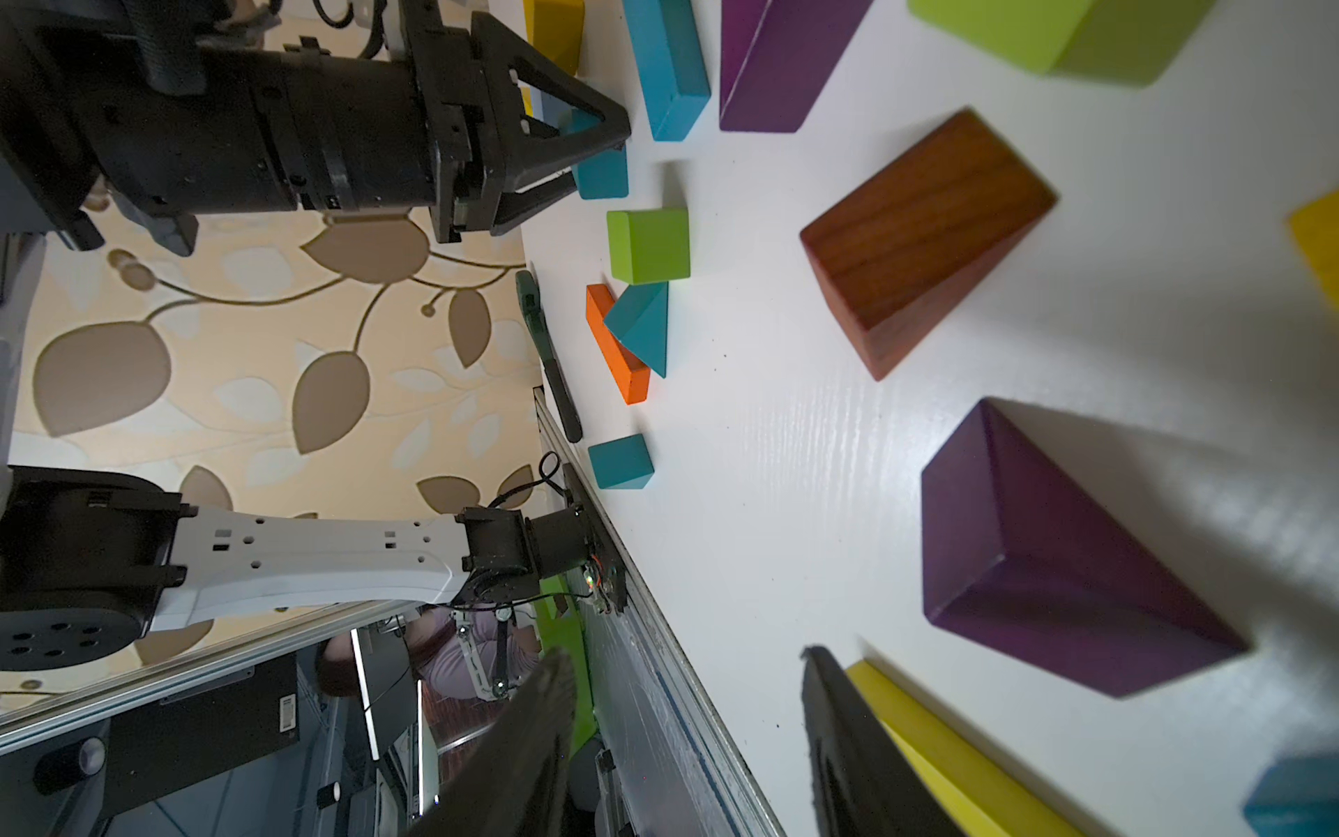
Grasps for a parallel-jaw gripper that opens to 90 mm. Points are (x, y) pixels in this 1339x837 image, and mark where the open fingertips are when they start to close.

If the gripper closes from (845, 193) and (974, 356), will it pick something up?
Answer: Yes

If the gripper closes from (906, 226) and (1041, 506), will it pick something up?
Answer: No

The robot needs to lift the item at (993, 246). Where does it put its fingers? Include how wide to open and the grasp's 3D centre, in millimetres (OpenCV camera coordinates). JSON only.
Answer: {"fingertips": [[854, 138], [994, 377]], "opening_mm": 63, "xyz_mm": [54, -34, 107]}

